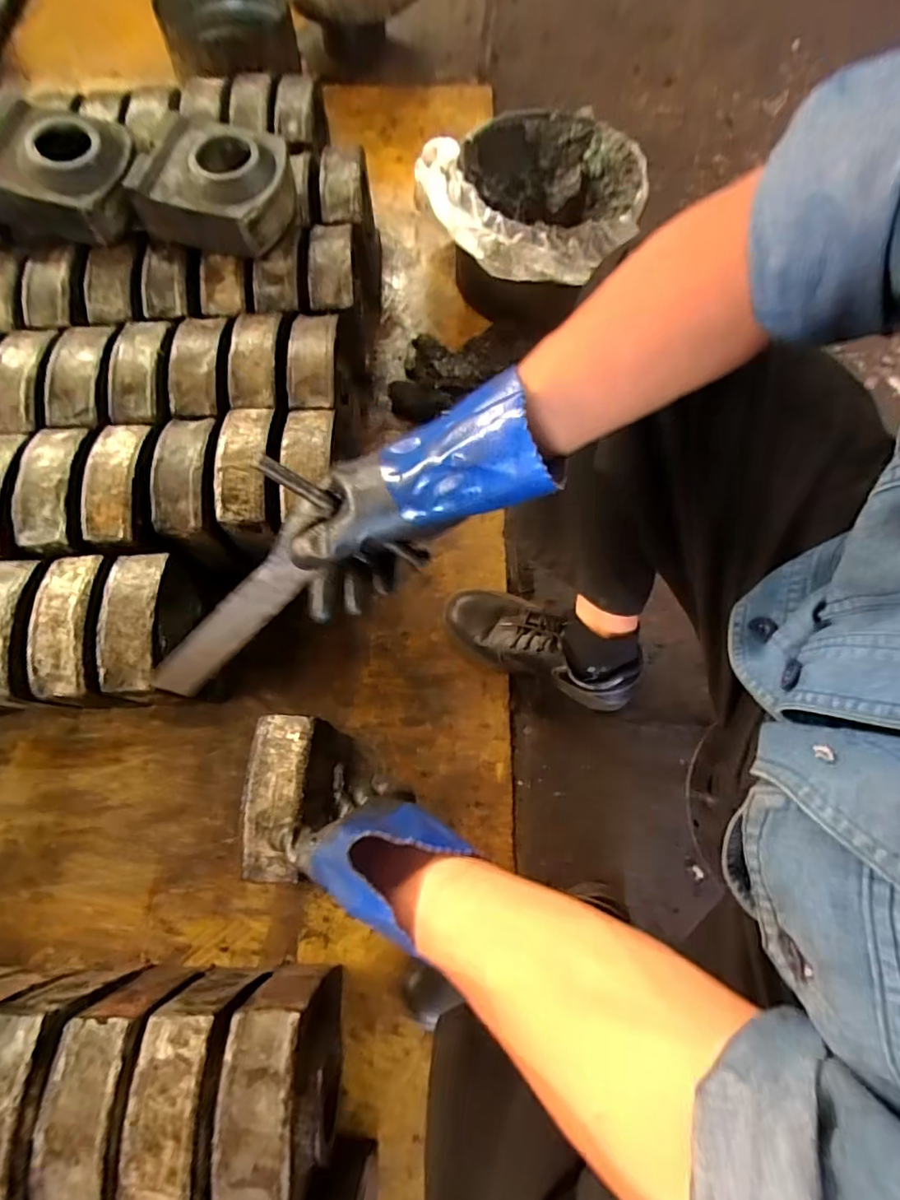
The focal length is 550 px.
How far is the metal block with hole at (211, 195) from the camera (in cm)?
77.3
